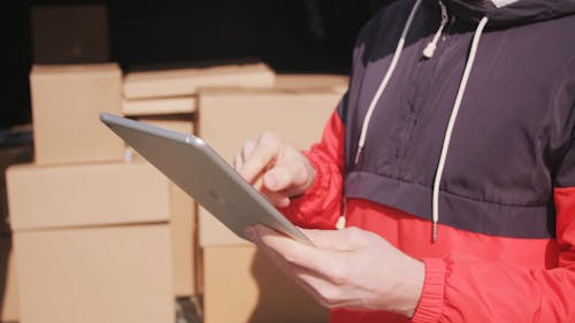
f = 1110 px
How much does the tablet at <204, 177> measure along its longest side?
0.27 m
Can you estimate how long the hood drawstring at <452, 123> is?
0.28 m
